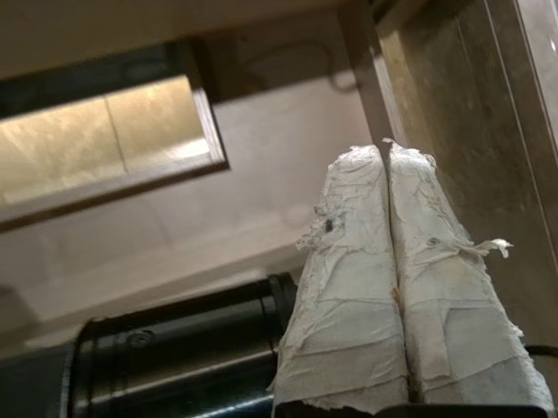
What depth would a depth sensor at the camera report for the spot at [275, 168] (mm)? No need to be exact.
839

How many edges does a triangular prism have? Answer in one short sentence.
A triangular prism has nine edges.

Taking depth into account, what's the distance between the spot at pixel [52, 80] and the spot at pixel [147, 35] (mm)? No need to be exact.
343

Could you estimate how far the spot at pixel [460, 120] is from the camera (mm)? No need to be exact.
747

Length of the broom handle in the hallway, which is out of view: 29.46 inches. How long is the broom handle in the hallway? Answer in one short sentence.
The broom handle is 29.46 inches long.

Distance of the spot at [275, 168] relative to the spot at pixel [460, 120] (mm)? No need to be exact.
305

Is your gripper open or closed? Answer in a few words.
Closed, or very nearly so.

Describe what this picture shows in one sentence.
Two gripper fingers in frayed wrapping reach up in front of a pale panel with a rectangular opening, beside a shiny black cylinder and a brown tiled surface.

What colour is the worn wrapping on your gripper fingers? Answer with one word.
White

